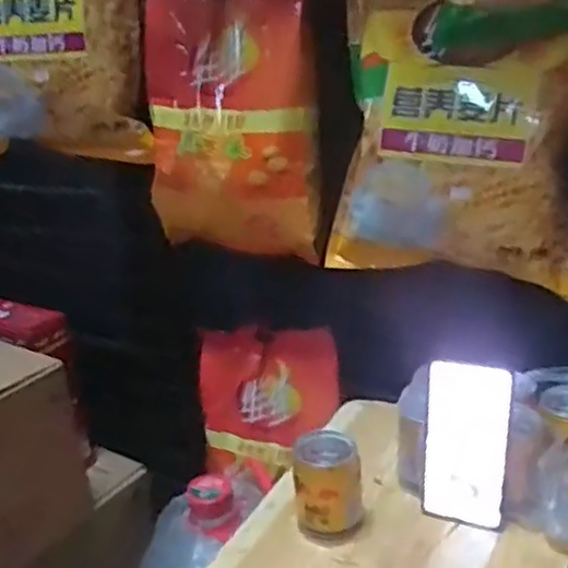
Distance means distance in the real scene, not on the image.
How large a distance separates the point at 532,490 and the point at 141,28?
67.8cm

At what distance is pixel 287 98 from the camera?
848 millimetres

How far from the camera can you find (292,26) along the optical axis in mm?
837

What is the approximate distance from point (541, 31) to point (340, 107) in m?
0.24

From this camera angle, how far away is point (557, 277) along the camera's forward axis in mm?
785

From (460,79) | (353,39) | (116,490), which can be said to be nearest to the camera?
(460,79)

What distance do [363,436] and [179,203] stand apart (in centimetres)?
38.1

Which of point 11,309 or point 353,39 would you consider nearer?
point 353,39

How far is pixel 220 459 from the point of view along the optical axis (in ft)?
3.62

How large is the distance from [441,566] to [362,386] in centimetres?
35.2

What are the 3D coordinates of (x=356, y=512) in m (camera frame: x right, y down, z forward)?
(0.069, 0.219, 0.693)

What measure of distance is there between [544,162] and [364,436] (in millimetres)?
362

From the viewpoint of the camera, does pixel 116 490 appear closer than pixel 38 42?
No

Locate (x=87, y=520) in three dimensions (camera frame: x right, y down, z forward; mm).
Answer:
(-287, 346, 1046)

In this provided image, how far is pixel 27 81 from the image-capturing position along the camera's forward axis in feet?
2.97

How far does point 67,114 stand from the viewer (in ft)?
2.95

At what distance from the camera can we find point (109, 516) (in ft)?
3.56

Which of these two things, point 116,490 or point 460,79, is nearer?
point 460,79

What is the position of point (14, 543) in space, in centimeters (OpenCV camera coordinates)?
(-35.5, 34.2, 93.8)

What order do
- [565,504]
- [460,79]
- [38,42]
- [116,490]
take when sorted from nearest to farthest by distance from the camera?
1. [565,504]
2. [460,79]
3. [38,42]
4. [116,490]

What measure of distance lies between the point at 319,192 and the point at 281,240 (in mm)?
73

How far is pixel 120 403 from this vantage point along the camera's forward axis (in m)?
1.25

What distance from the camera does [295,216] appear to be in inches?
34.35
